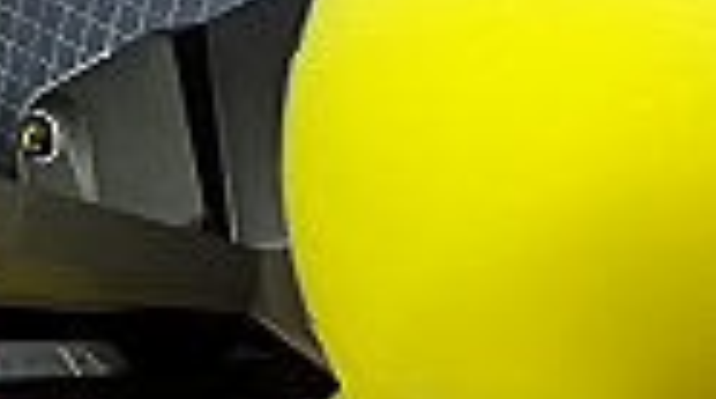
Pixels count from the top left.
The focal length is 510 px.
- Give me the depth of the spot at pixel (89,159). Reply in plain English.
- 51.0 centimetres, roughly.
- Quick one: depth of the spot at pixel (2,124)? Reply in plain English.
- Roughly 95.7 centimetres.
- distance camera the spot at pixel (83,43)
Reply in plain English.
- Somewhere near 86.6 centimetres.
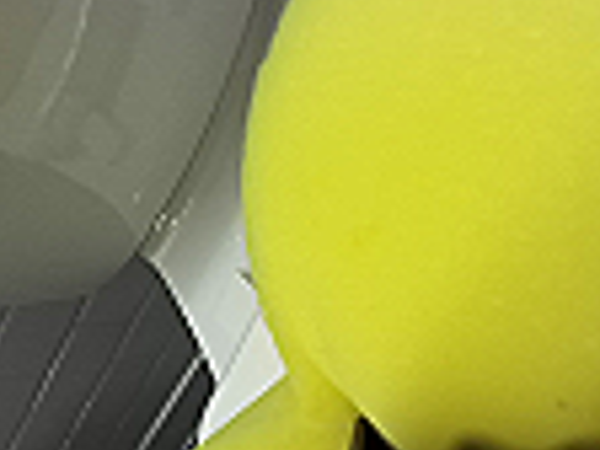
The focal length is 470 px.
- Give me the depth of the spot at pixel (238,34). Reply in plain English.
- 25.3 centimetres, roughly.
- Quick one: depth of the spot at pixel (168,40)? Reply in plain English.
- Roughly 23.7 centimetres.
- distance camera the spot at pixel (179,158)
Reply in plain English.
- Somewhere near 27.6 centimetres.
